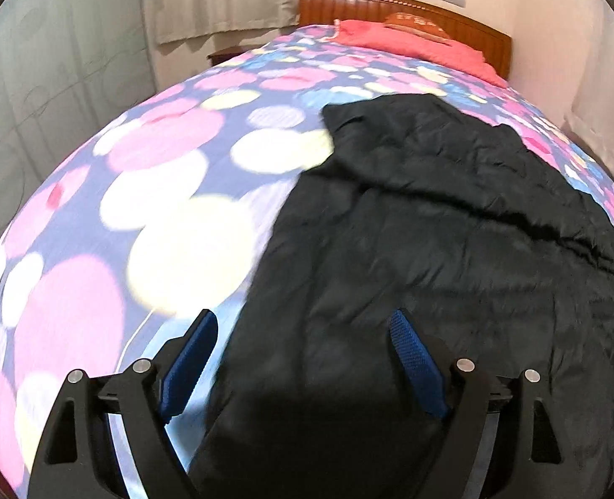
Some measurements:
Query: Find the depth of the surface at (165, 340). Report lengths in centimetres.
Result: 13.8 cm
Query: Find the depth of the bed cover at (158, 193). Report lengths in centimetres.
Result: 21.8 cm
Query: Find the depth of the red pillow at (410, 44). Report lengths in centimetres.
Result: 89.8 cm
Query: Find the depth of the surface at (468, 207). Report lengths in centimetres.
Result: 18.8 cm
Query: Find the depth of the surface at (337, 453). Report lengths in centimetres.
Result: 9.0 cm
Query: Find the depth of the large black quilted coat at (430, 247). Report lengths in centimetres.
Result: 16.4 cm
